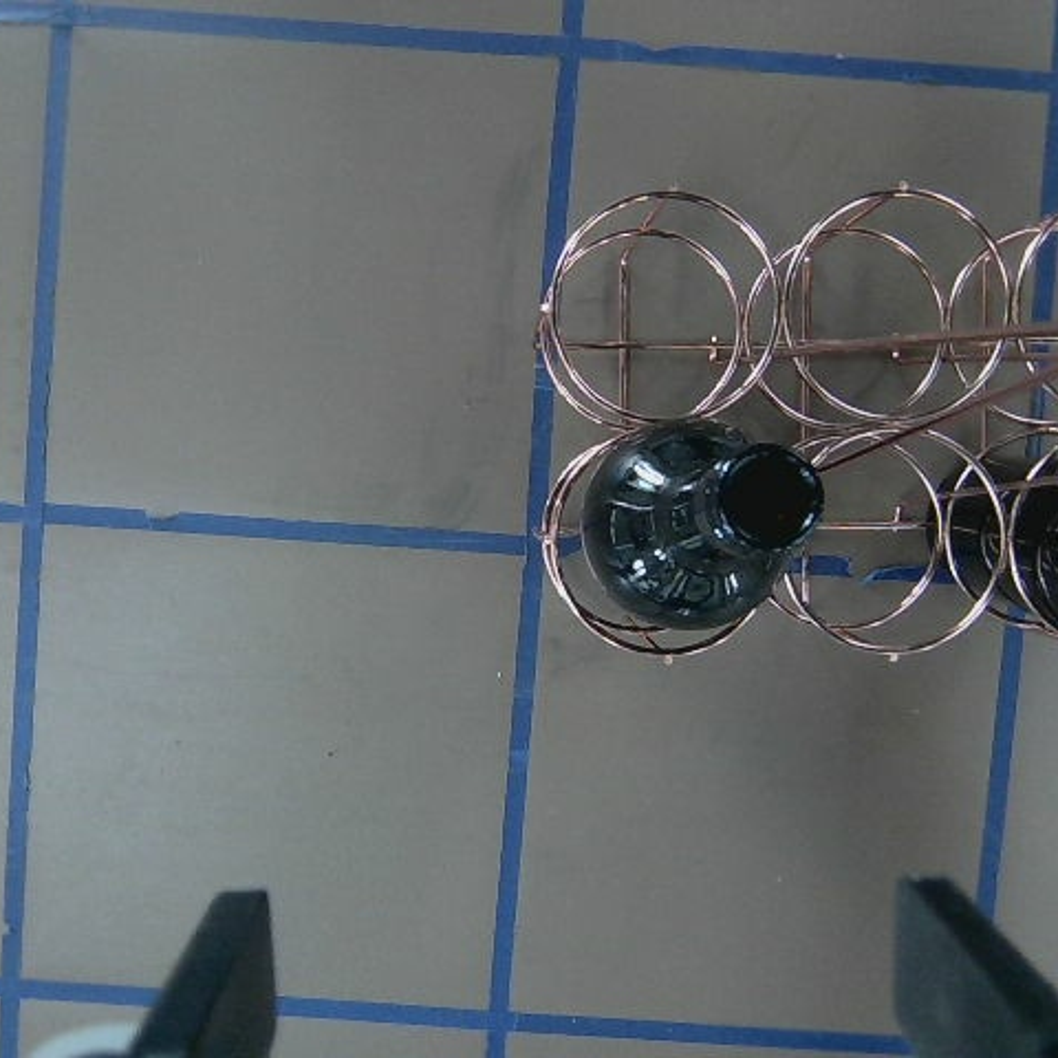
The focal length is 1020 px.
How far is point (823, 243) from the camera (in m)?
0.488
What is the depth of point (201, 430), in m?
0.496
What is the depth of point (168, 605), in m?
0.500
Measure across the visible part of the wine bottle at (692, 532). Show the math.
Actual size ~ 7.0 cm
Edges: (659, 625), (730, 428)
Apparent size = sqrt((730 - 659)**2 + (625 - 428)**2) = 209 px
